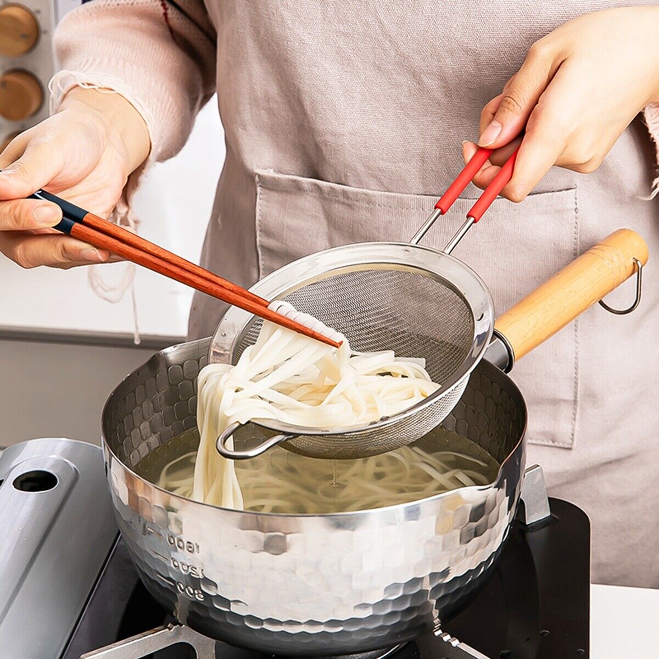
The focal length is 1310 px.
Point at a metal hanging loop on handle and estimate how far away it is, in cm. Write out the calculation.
Location: (247, 451)
Edges: (215, 445), (297, 435)
Apparent size = √((297 − 215)² + (445 − 435)²) = 83 px
Real size ≈ 3.7 cm
Distance from the camera = focal length × real size ÷ apparent size = 1310 × 3.7 ÷ 83 = 58.4 cm
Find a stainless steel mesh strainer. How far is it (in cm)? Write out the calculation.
Location: (375, 322)
Edges: (218, 438), (485, 288)
Apparent size = √((485 − 218)² + (438 − 288)²) = 306 px
Real size ≈ 16.9 cm
Distance from the camera = focal length × real size ÷ apparent size = 1310 × 16.9 ÷ 306 = 72.3 cm
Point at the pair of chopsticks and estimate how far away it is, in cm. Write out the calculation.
Location: (165, 263)
Edges: (28, 197), (339, 345)
Apparent size = √((339 − 28)² + (345 − 197)²) = 344 px
Real size ≈ 16.8 cm
Distance from the camera = focal length × real size ÷ apparent size = 1310 × 16.8 ÷ 344 = 64.0 cm
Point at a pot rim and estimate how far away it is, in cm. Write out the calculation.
Location: (345, 513)
Edges: (107, 463), (509, 460)
Apparent size = √((509 − 107)² + (463 − 460)²) = 402 px
Real size ≈ 17.8 cm
Distance from the camera = focal length × real size ÷ apparent size = 1310 × 17.8 ÷ 402 = 58.0 cm
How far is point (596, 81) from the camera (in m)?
0.69
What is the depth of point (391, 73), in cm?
79.5
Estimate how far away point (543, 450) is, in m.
0.86
